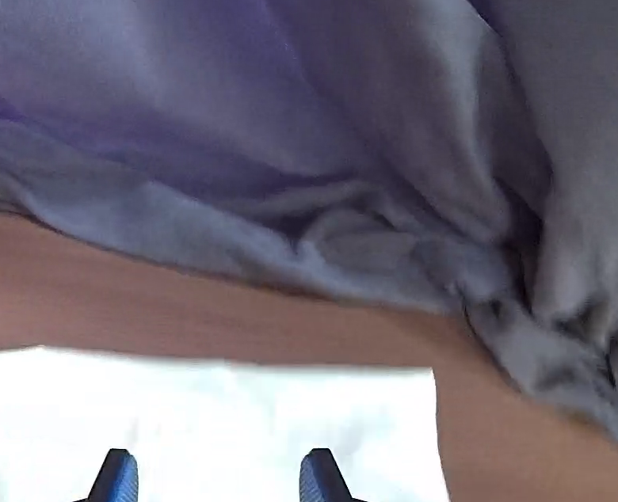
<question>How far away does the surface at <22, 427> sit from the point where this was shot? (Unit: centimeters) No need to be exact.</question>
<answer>19 cm</answer>
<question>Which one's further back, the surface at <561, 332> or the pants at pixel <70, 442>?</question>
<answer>the surface at <561, 332></answer>
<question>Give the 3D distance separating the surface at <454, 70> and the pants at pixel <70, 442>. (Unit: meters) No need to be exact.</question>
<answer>0.26 m</answer>
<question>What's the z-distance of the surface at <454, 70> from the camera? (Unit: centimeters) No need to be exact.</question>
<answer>22 cm</answer>
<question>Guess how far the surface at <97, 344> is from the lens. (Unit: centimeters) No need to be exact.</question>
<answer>26 cm</answer>
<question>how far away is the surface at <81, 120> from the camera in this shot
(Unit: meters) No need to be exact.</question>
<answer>0.29 m</answer>
